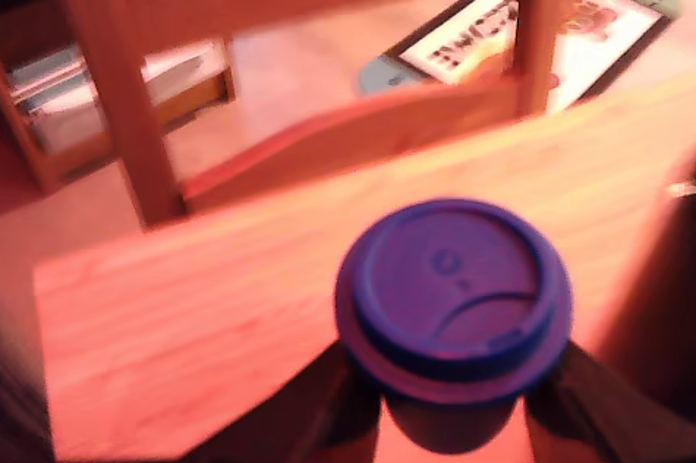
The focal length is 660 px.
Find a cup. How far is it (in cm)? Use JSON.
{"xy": [454, 304], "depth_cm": 9.1}
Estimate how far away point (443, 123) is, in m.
0.510
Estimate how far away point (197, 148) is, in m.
1.289
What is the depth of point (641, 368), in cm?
18.0
